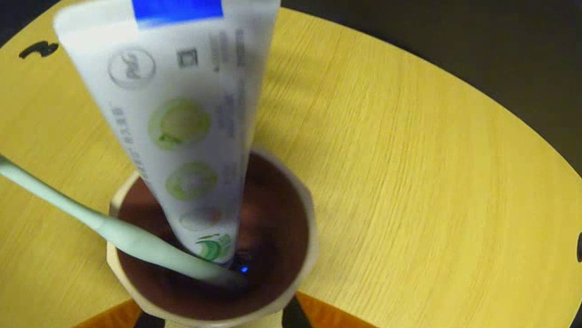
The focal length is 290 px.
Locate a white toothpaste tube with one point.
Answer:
(184, 109)

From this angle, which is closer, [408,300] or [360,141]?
[408,300]

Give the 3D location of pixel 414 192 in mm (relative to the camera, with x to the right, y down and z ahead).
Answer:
(114, 27, 243)

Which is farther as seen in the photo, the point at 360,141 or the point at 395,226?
the point at 360,141

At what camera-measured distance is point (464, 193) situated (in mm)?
254

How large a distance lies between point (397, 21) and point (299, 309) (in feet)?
1.107

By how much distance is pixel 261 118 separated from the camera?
0.247 meters

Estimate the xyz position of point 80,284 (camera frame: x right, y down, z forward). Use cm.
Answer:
(-15.0, 10.4, 15.1)

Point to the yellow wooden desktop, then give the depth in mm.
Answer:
[434, 199], 244 mm

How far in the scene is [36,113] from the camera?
0.670 feet

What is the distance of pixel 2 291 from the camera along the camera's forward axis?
12.2 centimetres

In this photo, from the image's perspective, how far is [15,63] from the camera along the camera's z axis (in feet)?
0.745

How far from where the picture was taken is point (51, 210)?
170 millimetres

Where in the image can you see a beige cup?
[304,261]

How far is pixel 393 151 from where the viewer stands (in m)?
0.258

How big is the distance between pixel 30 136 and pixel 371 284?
0.345 meters

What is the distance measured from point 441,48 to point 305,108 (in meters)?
0.210

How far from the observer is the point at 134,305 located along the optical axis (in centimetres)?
10.7

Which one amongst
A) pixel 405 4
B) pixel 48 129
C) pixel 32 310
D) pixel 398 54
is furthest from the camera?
pixel 398 54

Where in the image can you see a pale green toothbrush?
(50, 199)

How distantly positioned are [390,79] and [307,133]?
14.1 cm
